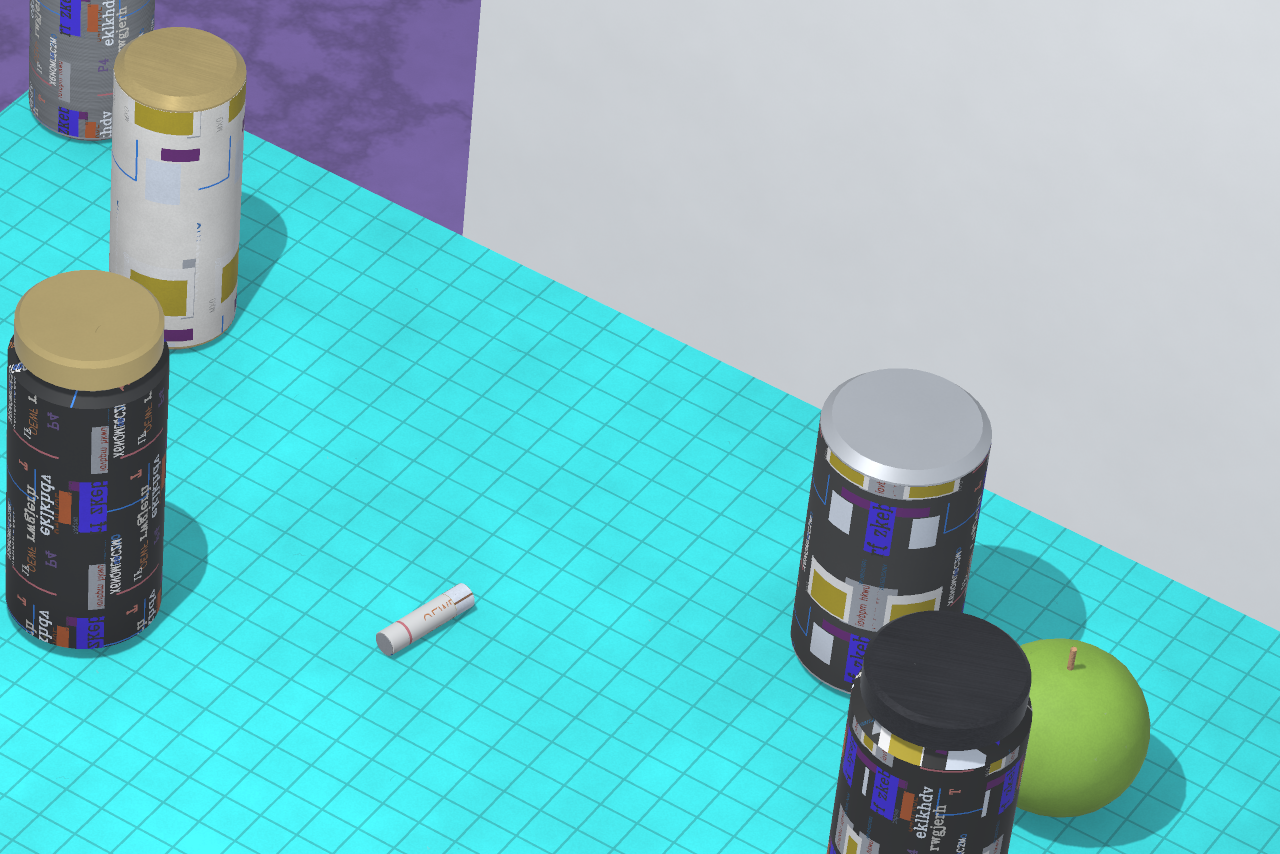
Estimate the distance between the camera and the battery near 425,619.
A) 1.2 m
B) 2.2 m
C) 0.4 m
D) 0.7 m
B
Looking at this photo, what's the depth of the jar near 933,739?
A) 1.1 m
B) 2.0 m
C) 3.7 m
B
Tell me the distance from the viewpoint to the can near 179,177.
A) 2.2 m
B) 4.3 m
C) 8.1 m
A
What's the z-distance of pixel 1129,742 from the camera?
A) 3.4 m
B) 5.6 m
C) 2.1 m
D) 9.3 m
C
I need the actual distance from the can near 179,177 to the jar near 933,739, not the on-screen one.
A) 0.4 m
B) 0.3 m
A
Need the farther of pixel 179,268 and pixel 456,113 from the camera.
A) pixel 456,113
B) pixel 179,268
A
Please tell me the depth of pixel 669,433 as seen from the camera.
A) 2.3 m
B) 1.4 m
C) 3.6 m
A
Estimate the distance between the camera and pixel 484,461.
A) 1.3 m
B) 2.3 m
B
